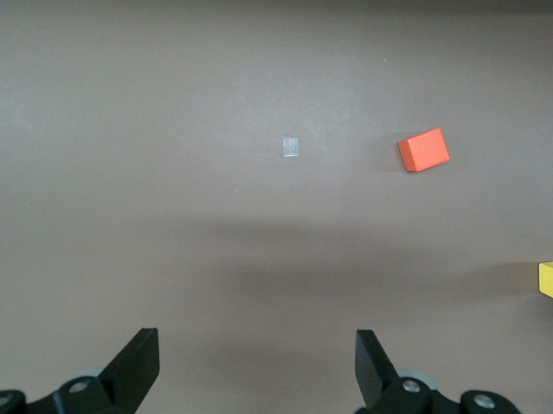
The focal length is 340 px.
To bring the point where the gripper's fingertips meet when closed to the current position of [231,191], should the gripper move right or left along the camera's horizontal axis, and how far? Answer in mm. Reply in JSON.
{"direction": "left", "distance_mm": 68}

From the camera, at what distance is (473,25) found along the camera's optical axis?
50.0cm

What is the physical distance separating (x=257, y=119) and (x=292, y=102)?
6.2 centimetres

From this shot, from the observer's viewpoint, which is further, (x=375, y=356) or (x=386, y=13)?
(x=386, y=13)

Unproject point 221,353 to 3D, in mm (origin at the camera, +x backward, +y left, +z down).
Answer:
(-585, 101, 250)

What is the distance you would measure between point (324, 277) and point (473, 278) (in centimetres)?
24.4

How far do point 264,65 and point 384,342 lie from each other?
1.634ft

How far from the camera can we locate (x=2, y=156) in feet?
1.841

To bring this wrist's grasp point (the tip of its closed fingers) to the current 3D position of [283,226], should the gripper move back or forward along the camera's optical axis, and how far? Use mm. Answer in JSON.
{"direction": "forward", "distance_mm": 387}

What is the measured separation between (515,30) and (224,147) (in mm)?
475

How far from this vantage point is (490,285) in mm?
546

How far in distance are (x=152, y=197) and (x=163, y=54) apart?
230 millimetres

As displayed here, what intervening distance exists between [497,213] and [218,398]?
57.0cm

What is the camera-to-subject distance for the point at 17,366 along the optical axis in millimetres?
607

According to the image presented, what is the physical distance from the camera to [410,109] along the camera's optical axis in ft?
1.702

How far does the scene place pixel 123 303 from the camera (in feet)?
1.911

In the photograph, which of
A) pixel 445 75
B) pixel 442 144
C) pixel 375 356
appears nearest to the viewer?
pixel 375 356

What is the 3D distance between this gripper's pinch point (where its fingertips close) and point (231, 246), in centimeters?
40.2

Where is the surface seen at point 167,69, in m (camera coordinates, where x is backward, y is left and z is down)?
(-0.529, 0.178, -0.225)

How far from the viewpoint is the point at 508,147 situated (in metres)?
0.518

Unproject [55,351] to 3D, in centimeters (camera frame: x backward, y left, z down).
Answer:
(-60.0, 40.4, 25.5)

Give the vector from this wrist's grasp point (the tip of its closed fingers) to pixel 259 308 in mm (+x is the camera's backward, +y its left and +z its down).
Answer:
(-407, 23, 104)

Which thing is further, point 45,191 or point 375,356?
point 45,191

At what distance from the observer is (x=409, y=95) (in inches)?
20.33

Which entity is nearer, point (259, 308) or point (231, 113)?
point (231, 113)

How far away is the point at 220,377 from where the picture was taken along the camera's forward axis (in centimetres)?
59.1

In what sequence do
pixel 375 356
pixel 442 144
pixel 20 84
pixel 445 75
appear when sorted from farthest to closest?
pixel 20 84 > pixel 445 75 > pixel 442 144 > pixel 375 356
